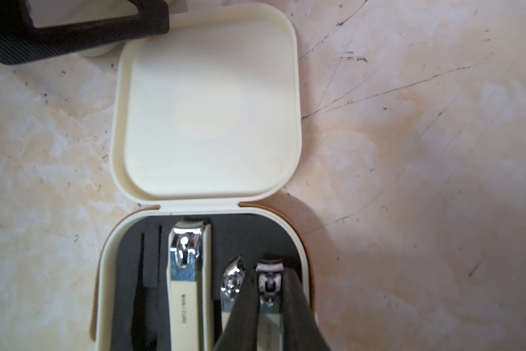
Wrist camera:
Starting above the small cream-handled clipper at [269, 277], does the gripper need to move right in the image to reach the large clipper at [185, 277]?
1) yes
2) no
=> 2
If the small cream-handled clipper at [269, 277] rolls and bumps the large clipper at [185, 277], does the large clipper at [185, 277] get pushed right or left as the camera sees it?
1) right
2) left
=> 2
